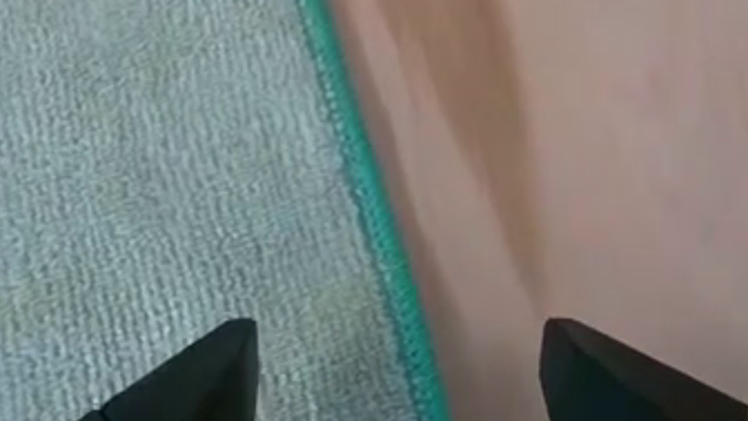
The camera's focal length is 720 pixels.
To get to the teal-stitched hem at (432, 390), must the blue towel at (1, 157) move right or left in the picture?
right
After a forward step of 0.82 inches, would the gripper's fingertips sit short of the teal-stitched hem at (432, 390)? Return a boolean.
false
In the camera frame, which vertical direction should the end effector take to avoid the blue towel at (1, 157): down or up?
down
Toward the teal-stitched hem at (432, 390), does the blue towel at (1, 157) need to move up or down in the image?
down
